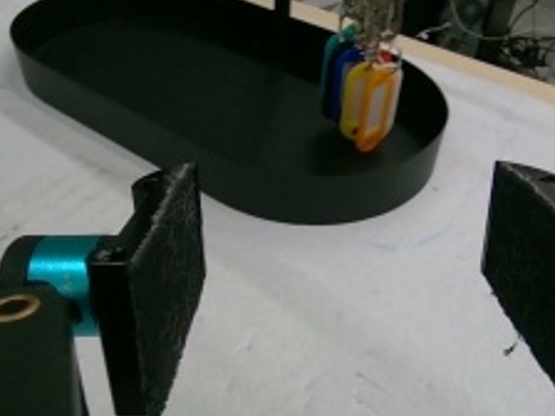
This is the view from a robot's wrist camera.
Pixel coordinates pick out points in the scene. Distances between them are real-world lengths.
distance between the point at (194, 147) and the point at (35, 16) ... 20.5 cm
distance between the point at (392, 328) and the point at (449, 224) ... 7.6 cm
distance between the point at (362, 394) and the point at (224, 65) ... 26.5 cm
